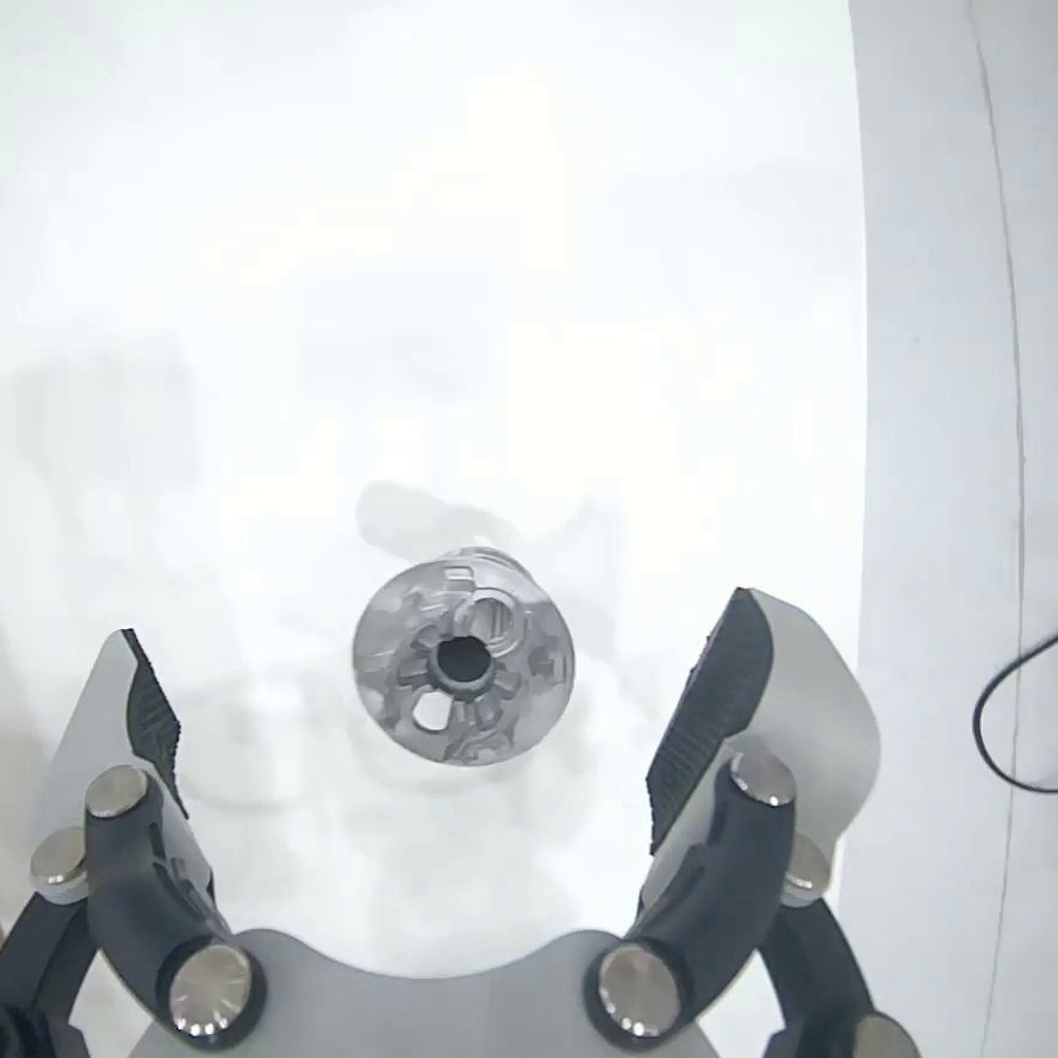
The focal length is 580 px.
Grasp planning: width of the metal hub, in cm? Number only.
5.6

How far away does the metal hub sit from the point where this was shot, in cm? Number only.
15.6

